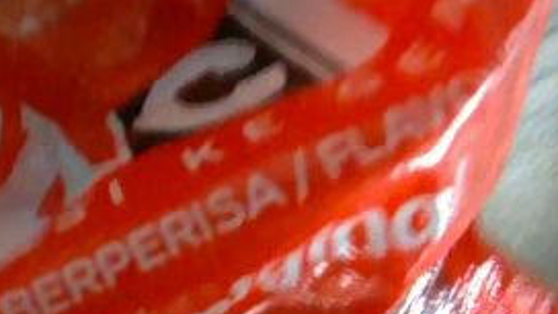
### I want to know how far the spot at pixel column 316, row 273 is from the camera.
around 7.3 centimeters

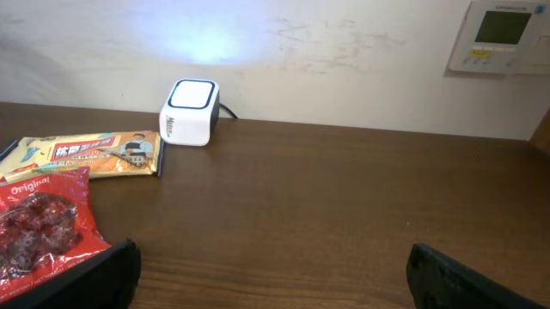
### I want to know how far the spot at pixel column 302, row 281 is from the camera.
around 27.7 centimeters

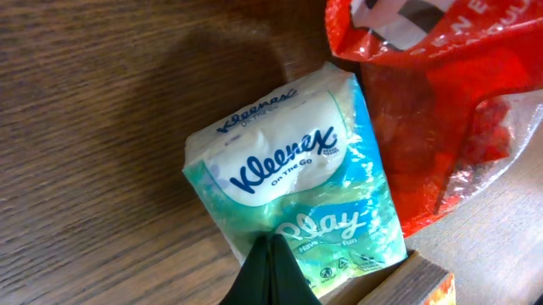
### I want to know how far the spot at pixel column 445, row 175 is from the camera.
around 10.0 centimeters

